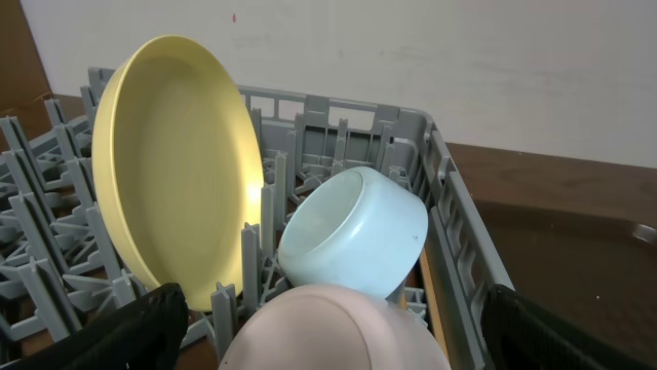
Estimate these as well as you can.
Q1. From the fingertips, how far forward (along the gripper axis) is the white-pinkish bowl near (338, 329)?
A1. 3.2cm.

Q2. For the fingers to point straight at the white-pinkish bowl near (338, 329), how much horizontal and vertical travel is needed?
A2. Right: 0.4cm, down: 4.8cm.

